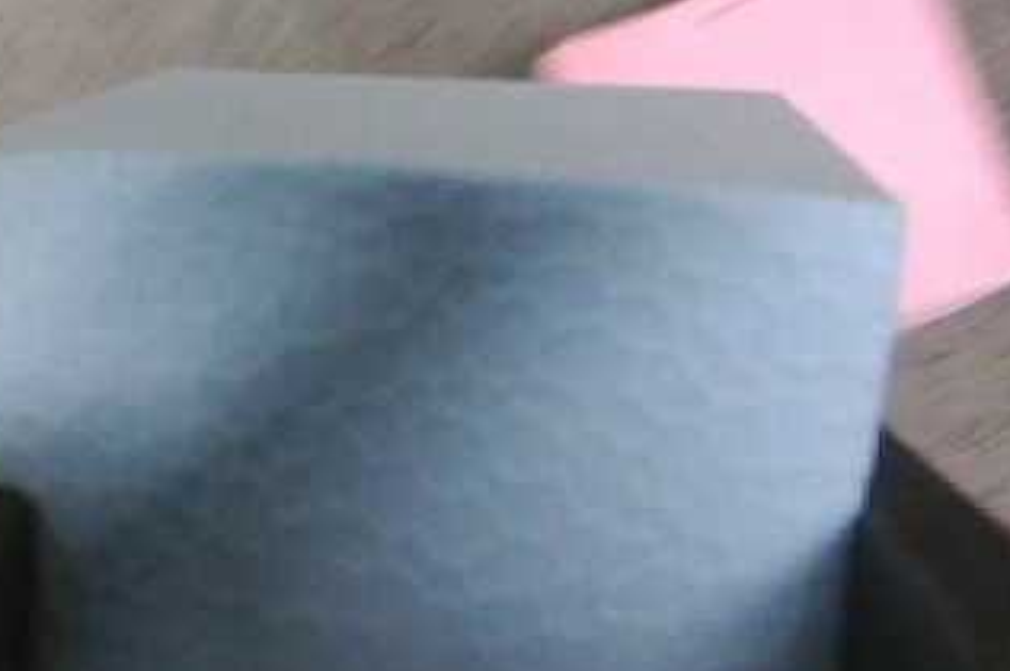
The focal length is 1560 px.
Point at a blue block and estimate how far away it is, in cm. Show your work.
Location: (436, 410)
Opposite edges: (43, 520), (851, 520)
Apparent size = 851 - 43 = 808 px
True size ≈ 4.9 cm
Distance from the camera = focal length · true size / apparent size = 1560 · 4.9 / 808 = 9.5 cm
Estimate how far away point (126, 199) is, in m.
0.092
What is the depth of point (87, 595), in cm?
9.8
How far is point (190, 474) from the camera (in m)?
0.095
